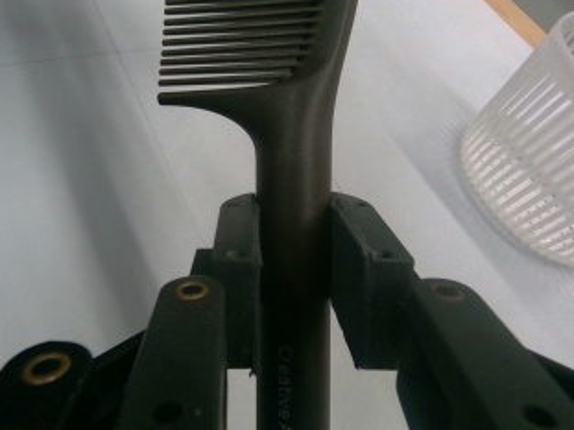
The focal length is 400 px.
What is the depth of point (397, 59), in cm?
33.0
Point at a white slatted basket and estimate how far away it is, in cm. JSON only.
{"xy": [554, 152], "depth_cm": 21.6}
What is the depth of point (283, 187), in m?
0.088
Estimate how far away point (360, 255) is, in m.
0.075
